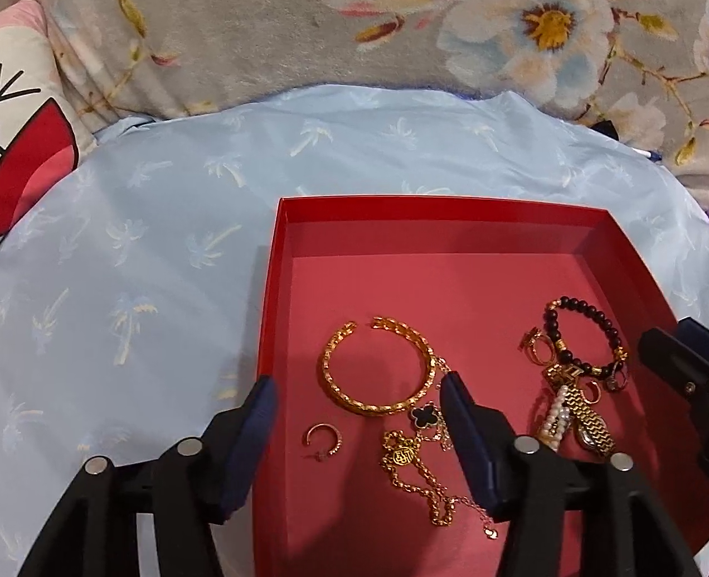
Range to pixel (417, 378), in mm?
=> 176 mm
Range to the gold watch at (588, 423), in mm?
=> 150 mm
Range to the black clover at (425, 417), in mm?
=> 160 mm
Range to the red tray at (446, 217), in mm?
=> 210 mm
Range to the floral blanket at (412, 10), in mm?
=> 274 mm
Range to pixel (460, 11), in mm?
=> 266 mm
